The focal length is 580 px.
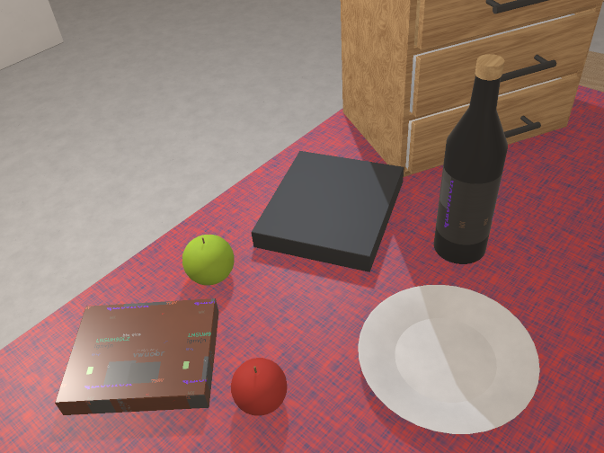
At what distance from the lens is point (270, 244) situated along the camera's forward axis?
0.88m

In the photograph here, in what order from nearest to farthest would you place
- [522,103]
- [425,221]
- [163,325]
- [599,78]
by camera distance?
[163,325] → [425,221] → [522,103] → [599,78]

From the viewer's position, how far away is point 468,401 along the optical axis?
2.225ft

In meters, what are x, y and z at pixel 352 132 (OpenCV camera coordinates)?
(0.097, -0.180, 1.104)

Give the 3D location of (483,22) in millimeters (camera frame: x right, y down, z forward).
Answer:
(262, -294, 837)

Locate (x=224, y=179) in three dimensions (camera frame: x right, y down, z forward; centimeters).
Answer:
(-29.7, -18.0, 219.8)

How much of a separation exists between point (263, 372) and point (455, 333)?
25.9cm

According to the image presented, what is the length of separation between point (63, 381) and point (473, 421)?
1.605ft

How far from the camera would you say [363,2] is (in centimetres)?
92.0

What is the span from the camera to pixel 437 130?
0.94 metres

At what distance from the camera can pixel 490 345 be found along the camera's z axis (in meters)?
0.73

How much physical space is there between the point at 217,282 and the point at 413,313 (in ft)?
0.91

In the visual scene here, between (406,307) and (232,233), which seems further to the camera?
(232,233)

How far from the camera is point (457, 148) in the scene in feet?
2.37

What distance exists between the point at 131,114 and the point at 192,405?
6.980 feet

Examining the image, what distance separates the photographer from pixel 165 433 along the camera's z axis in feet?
2.22

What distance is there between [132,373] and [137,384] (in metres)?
0.02

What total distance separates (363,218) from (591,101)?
578 millimetres

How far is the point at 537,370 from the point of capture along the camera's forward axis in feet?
2.25

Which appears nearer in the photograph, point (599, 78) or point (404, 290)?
point (404, 290)

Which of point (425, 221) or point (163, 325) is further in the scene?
point (425, 221)

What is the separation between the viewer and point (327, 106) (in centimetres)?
252.4

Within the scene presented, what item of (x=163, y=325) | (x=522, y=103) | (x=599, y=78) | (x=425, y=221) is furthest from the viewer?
(x=599, y=78)
